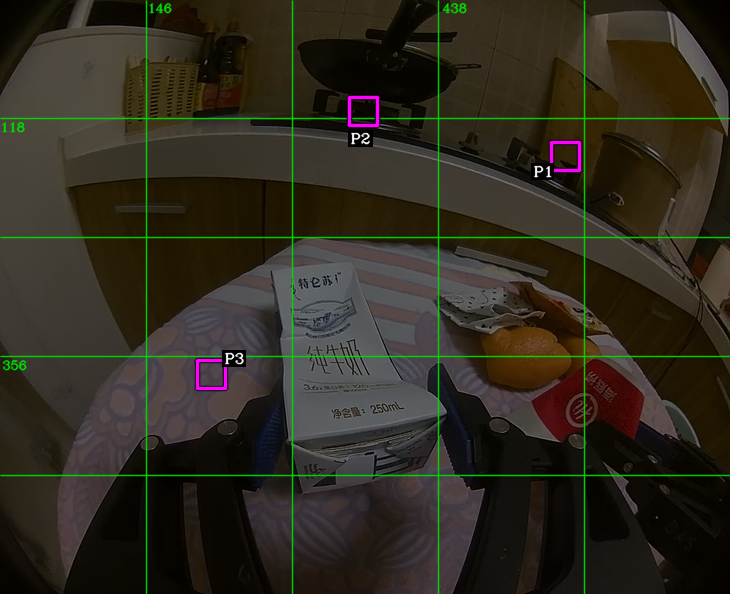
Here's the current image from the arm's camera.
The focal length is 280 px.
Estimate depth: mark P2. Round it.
About 43 cm
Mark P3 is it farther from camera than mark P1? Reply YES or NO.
NO
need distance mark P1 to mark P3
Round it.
About 101 cm
